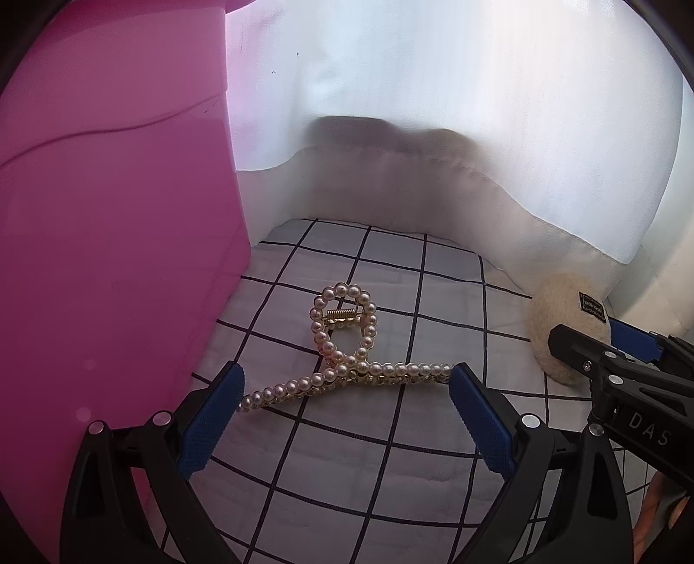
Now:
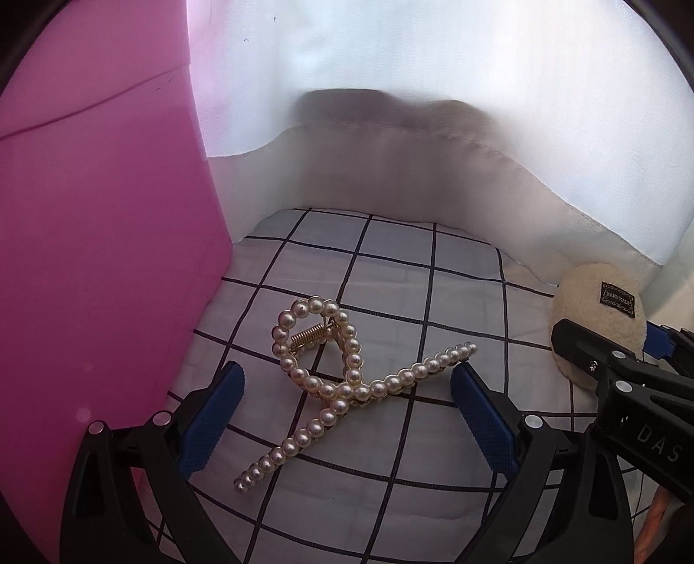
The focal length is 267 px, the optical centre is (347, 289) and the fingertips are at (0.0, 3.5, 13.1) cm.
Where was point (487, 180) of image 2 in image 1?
[470, 197]
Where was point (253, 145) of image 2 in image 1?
[275, 162]
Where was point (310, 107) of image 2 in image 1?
[321, 130]
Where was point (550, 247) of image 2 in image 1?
[524, 254]
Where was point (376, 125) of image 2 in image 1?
[378, 149]
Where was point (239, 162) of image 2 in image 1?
[263, 177]
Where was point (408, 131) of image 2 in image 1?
[404, 154]
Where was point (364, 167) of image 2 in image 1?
[366, 184]
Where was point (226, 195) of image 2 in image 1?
[249, 205]
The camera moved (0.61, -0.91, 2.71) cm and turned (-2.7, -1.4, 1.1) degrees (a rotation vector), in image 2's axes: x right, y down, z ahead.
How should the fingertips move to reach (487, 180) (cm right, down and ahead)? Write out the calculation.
Same point in image 1: (470, 197)
Lens distortion: too large to triangulate
Depth ≈ 13.7 cm
Right of the camera ≈ 8.5 cm
Down from the camera ≈ -6.7 cm
Offset = (right, down, depth) - fingertips = (8.5, -6.7, 13.7) - (0.0, 3.5, 13.1) = (8.5, -10.2, 0.6) cm
Is that point where the fingertips would close? no
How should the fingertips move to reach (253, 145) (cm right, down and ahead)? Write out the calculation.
Same point in image 1: (275, 162)
Lens distortion: too large to triangulate
Depth ≈ 13.0 cm
Right of the camera ≈ -5.4 cm
Down from the camera ≈ -8.3 cm
Offset = (right, down, depth) - fingertips = (-5.4, -8.3, 13.0) - (0.0, 3.5, 13.1) = (-5.4, -11.8, -0.1) cm
Is that point where the fingertips would close? no
